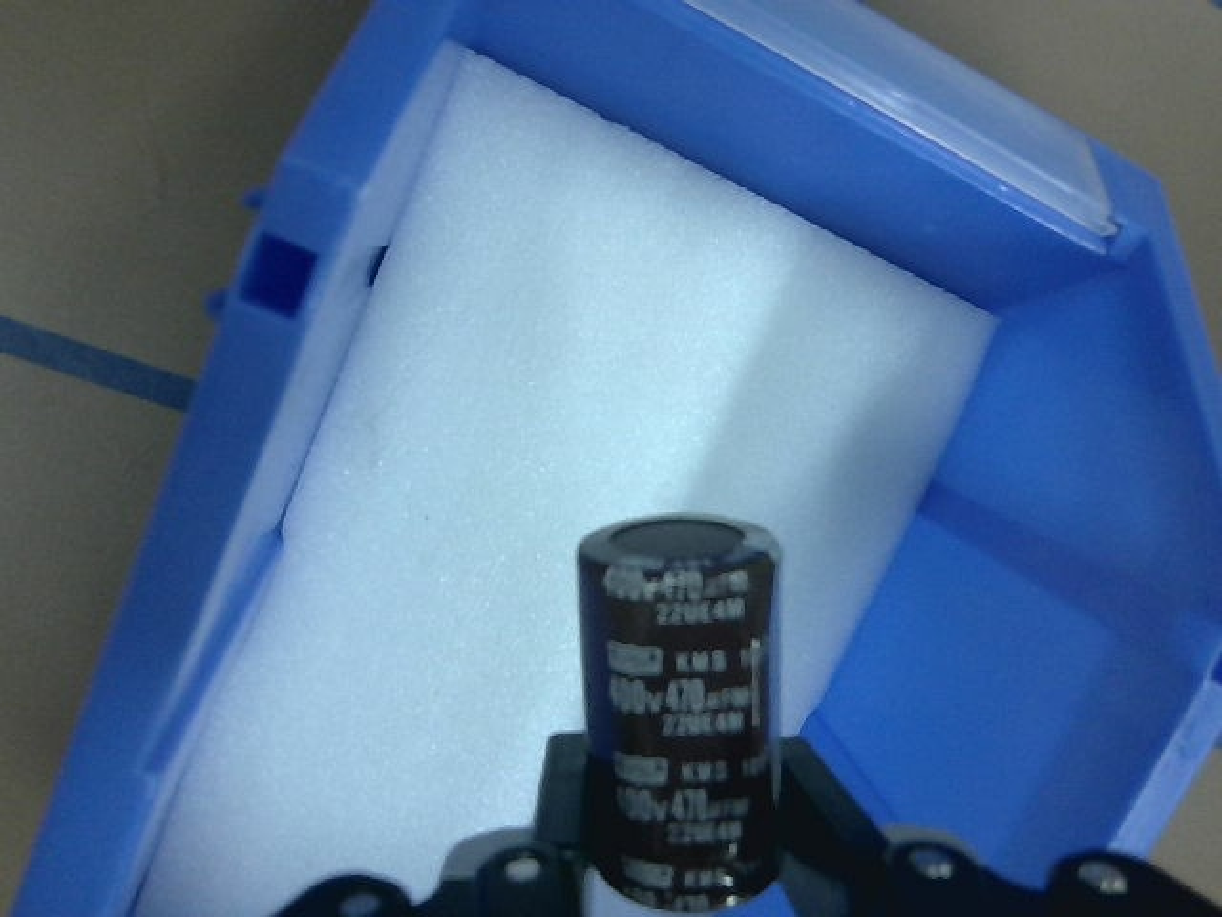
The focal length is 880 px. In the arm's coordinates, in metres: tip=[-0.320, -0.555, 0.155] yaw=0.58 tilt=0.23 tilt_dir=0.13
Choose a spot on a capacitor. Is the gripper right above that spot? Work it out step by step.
Capacitor: at (676, 587)
Going straight down, the gripper lands at: (682, 784)
Error right in the picture ≈ -0.007 m
Error up in the picture ≈ 0.045 m
Picture right, in the arm's axes = (cos(yaw), sin(yaw)) = (cos(0.58), sin(0.58)) = (0.836, 0.548)
Picture up, in the arm's axes = (-sin(yaw), cos(yaw)) = (-0.548, 0.836)
Move = error right × picture right + error up × picture up = -0.007 × (0.836, 0.548) + 0.045 × (-0.548, 0.836) = (-0.031, 0.034) m
New position = tip + move = (-0.320, -0.555) + (-0.031, 0.034) = (-0.351, -0.521) m
Length of the move = √((-0.031)² + 0.034²) = 0.046 m
Lined up (within 0.02 m)? 0.046 ≥ 0.02, so no
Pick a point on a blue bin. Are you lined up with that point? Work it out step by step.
Blue bin: at (1024, 702)
Going straight down, the gripper lands at: (682, 784)
Error right in the picture ≈ 0.111 m
Error up in the picture ≈ -0.024 m (as if seen from straight overhead; perspective puts the point's pixel above the landing spot)
Picture right, in the arm's axes = (cos(yaw), sin(yaw)) = (cos(0.58), sin(0.58)) = (0.836, 0.548)
Picture up, in the arm's axes = (-sin(yaw), cos(yaw)) = (-0.548, 0.836)
Move = error right × picture right + error up × picture up = 0.111 × (0.836, 0.548) + (-0.024) × (-0.548, 0.836) = (0.106, 0.041) m
New position = tip + move = (-0.320, -0.555) + (0.106, 0.041) = (-0.214, -0.514) m
Length of the move = √(0.106² + 0.041²) = 0.114 m
Lined up (within 0.02 m)? 0.114 ≥ 0.02, so no
